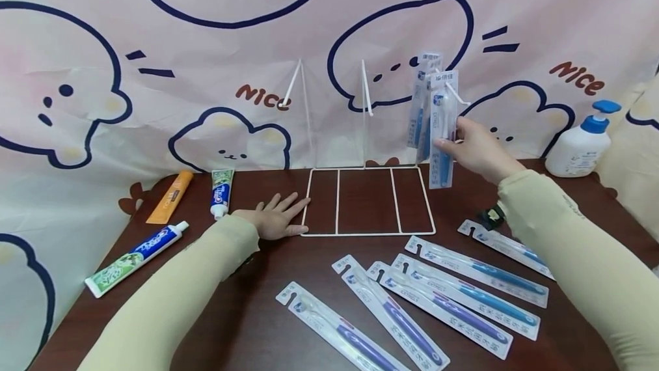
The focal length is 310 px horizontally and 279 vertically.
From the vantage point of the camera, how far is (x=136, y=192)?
0.690 m

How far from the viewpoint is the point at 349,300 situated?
497 mm

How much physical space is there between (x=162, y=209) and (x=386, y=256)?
0.464 m

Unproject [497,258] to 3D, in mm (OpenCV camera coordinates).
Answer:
(286, 139, 521)

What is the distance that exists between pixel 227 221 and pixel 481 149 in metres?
0.382

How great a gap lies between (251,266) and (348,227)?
0.190 meters

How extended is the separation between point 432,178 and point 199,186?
500 mm

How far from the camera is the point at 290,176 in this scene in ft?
2.434

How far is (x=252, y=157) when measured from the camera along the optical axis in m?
0.715

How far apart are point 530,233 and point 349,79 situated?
413mm

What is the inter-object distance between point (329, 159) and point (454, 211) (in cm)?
30.6

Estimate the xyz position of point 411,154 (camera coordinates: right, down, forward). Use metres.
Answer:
(0.189, -0.081, 0.708)

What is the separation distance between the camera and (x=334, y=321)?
0.466 m

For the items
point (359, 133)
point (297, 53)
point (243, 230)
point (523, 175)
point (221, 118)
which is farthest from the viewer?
point (359, 133)

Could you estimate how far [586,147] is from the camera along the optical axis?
596 mm

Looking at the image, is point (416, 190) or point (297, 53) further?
point (416, 190)

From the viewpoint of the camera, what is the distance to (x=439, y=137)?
0.491m

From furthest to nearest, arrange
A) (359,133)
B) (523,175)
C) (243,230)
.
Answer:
(359,133)
(243,230)
(523,175)

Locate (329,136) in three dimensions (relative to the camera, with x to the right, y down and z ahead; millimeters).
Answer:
(1, -125, 704)

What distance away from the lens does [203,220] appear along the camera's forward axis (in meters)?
0.616

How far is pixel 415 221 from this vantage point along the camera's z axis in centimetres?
59.8
